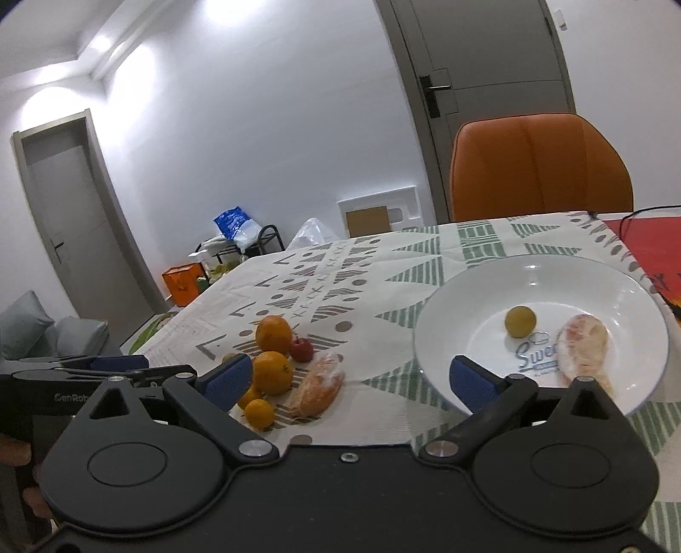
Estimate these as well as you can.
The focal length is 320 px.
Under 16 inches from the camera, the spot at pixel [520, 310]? yes
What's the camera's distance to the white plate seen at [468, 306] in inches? 10.9
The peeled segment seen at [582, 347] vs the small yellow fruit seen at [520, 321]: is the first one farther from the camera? no
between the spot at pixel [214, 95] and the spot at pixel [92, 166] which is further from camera spot at pixel [92, 166]
